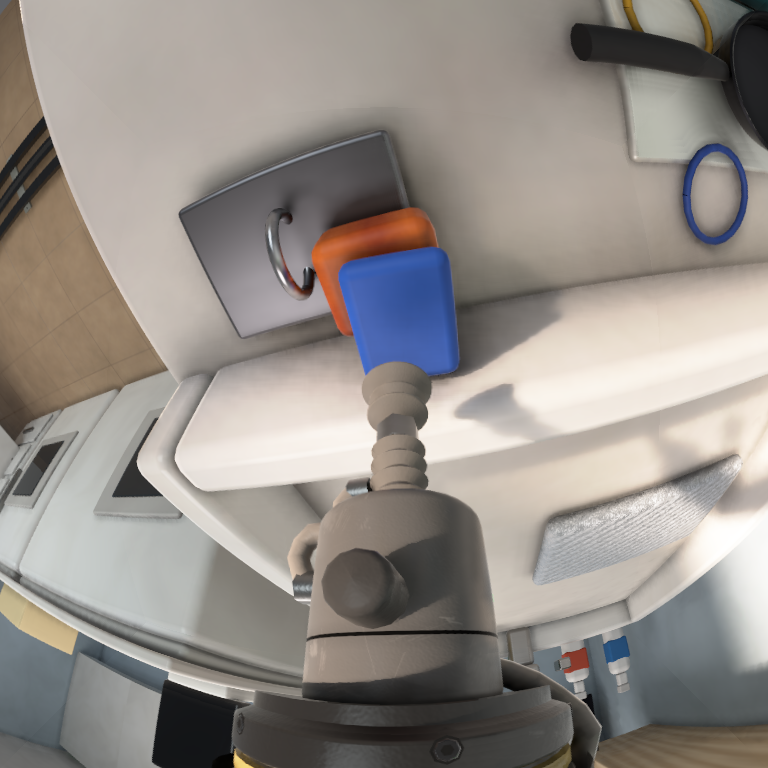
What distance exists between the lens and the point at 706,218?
15.5cm

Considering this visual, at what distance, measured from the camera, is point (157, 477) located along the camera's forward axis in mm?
189

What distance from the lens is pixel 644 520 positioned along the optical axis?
1.200 feet

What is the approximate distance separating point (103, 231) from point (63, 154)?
7.1cm

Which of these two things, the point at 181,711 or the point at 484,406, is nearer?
the point at 484,406

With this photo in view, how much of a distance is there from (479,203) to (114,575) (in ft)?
3.24

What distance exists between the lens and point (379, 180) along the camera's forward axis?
0.484ft

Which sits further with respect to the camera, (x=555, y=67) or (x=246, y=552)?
(x=246, y=552)

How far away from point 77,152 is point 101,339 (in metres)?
1.61

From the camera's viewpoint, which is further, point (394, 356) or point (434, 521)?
point (394, 356)

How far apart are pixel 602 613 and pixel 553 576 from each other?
71.7 centimetres

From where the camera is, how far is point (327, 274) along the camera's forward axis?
0.14 metres

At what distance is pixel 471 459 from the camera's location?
309mm

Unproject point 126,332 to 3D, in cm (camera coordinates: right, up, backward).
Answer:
(-113.9, 22.8, -125.8)

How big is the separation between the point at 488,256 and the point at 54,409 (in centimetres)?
264.6

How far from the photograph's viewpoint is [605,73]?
0.11m

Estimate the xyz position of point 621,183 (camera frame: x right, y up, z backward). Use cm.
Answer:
(14.3, 12.1, -15.4)

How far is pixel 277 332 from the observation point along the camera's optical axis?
22.7 cm

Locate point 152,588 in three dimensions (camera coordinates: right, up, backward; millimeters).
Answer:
(-493, -435, -547)

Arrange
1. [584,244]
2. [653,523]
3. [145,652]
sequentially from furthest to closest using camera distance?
[145,652], [653,523], [584,244]

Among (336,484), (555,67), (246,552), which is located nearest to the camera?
(555,67)

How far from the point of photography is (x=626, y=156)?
14.3 cm

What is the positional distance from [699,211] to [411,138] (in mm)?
206
